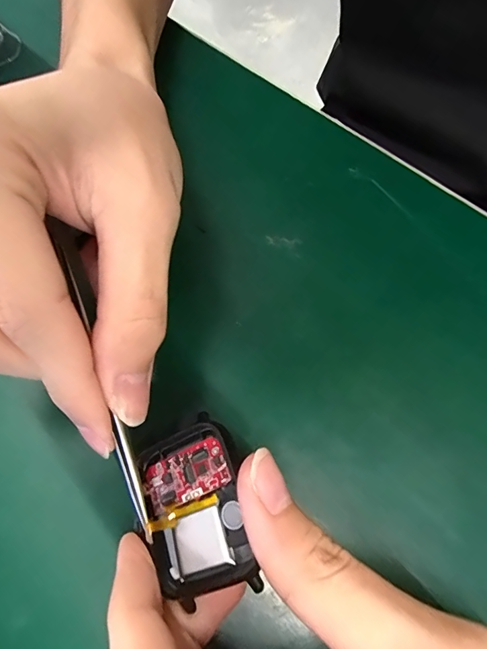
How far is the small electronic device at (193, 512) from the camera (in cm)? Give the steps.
Opposite edges: (181, 431), (215, 592)
Actual size ≈ 4.9 cm
Size in pixels = √((215 − 181)² + (592 − 431)²) = 165 px
Focal length ≈ 400 px
Depth = focal length × actual size ÷ size in pixels = 400 × 4.9 ÷ 165 = 11.9 cm
